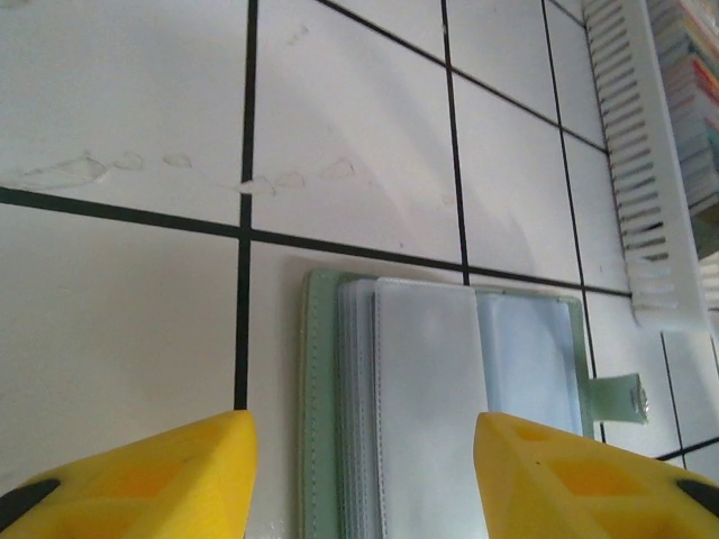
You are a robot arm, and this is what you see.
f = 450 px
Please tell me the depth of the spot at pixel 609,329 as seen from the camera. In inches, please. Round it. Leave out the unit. 10
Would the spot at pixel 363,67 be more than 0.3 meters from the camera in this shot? no
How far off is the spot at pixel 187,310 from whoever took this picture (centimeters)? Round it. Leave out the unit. 12
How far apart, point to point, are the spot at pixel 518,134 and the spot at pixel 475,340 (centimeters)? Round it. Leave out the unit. 13
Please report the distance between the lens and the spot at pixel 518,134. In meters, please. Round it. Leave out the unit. 0.24
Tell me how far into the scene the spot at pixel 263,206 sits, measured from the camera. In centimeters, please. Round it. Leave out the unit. 14
